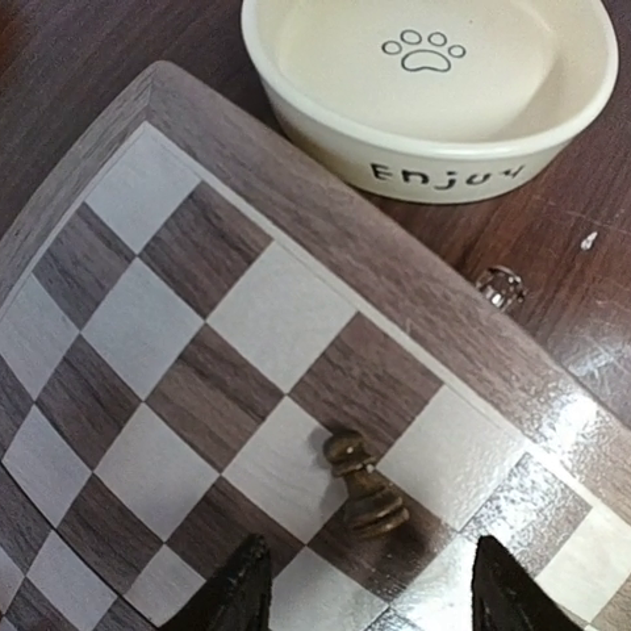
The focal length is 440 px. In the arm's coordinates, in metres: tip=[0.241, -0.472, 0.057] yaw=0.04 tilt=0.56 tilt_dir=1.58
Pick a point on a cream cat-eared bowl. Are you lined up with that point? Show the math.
Cream cat-eared bowl: at (430, 101)
Going straight down, the gripper lands at: (372, 542)
Gap right in the picture: about 0.020 m
Gap up in the picture: about 0.136 m
Picture right, in the arm's axes = (cos(yaw), sin(yaw)) = (cos(0.04), sin(0.04)) = (0.999, 0.040)
Picture up, in the arm's axes = (-sin(yaw), cos(yaw)) = (-0.040, 0.999)
Move = gap right * picture right + gap up * picture up = 0.020 * (0.999, 0.040) + 0.136 * (-0.040, 0.999) = (0.015, 0.137) m
New position = tip + move = (0.241, -0.472) + (0.015, 0.137) = (0.256, -0.335) m
Distance to move = sqrt(0.015^2 + 0.137^2) = 0.138 m
Lined up (within 0.02 m)? 0.138 >= 0.02, so no
